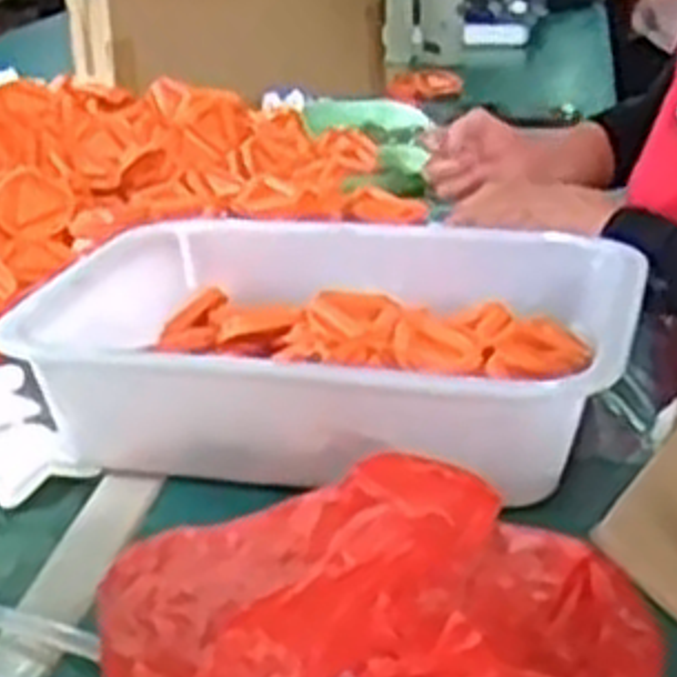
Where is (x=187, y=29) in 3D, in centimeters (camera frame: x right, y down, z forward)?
(-20.7, -42.2, 210.0)

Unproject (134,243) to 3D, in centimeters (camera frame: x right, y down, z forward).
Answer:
(-15.5, -7.2, 116.4)

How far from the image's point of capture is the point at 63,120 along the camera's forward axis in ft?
4.953

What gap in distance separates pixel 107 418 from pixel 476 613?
0.299m

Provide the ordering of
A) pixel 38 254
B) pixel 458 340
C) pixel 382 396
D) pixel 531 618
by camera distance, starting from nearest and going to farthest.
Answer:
pixel 531 618 → pixel 382 396 → pixel 458 340 → pixel 38 254

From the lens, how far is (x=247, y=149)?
1565 millimetres

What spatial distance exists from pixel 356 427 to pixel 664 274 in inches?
16.40

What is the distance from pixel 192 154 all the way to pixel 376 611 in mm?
1008

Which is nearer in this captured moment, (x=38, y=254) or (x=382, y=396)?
(x=382, y=396)

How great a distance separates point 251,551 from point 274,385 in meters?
0.130

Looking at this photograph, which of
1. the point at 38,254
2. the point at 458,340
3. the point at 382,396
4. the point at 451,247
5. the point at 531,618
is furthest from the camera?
the point at 38,254

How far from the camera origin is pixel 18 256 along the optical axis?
126.1 centimetres

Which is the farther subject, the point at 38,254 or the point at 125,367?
the point at 38,254

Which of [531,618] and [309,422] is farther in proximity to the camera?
[309,422]

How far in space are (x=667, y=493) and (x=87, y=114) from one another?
0.995 meters

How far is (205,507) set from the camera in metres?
0.940

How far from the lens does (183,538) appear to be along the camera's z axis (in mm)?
787

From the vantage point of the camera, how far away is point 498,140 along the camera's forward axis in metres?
1.429

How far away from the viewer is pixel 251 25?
83.99 inches

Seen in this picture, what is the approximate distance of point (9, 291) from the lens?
4.032ft

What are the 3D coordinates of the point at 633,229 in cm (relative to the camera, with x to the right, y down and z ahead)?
(23.8, -8.8, 123.8)

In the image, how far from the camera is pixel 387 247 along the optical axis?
1.140 metres

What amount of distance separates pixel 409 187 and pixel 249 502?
0.737 meters
